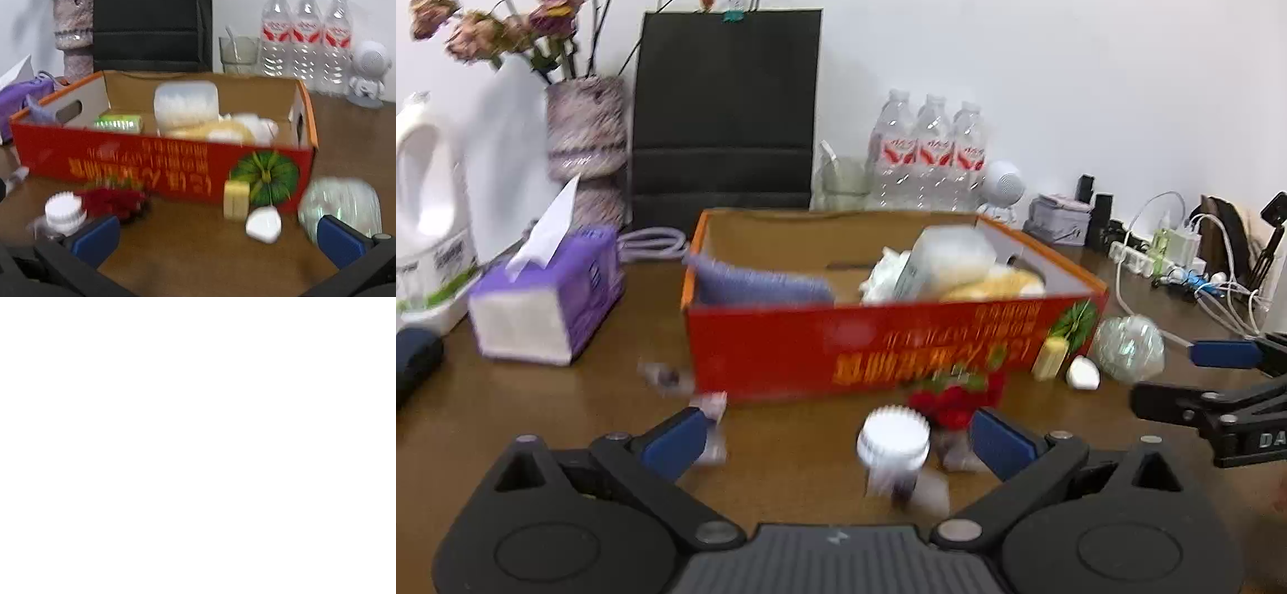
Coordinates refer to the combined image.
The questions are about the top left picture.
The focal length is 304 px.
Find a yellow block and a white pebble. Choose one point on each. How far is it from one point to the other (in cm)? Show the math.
Yellow block: pixel (236, 198), depth ≈ 25.4 cm
White pebble: pixel (263, 224), depth ≈ 24.0 cm
Difference in the image plane ≈ 3.0 cm
Depth difference = 25.4 − 24.0 = 1.4 cm
Straight-line distance = √(difference in the image plane² + depth difference²) = √(3.0² + 1.4²) = 3.3 cm
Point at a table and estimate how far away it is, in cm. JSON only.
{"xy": [361, 137], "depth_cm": 43.0}
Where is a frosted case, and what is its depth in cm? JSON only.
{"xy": [186, 102], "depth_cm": 30.1}
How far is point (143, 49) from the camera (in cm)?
59.7
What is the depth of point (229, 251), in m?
0.229
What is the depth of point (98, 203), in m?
0.236
